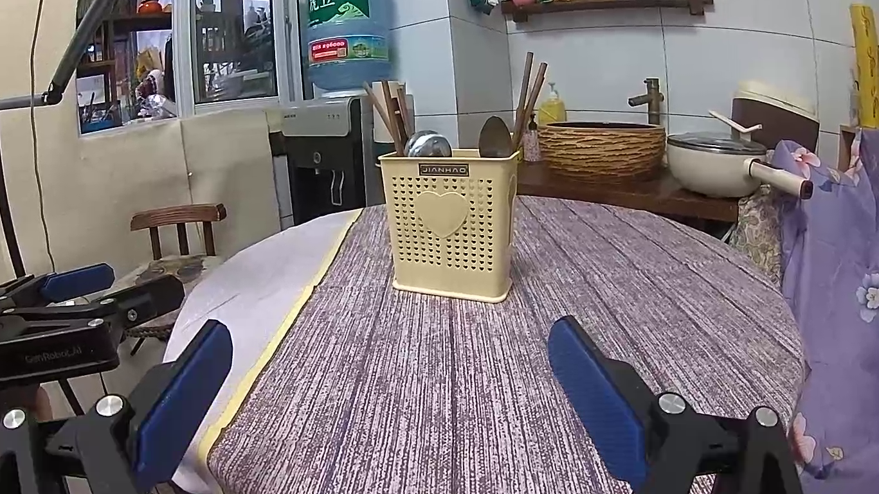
- is the basket at (450,209) over 0.05 meters wide
= Yes.
- The chopstick at (539,81) and the woven basin at (575,148): distance? (in m) Digits only.
= 0.579
- Looking at this photo, what's the depth of the woven basin at (575,148)? (in m) Digits only.
= 0.896
- Quick one: depth of the purple speckled cloth at (407,452)? (in m) Digits only.
= 0.217
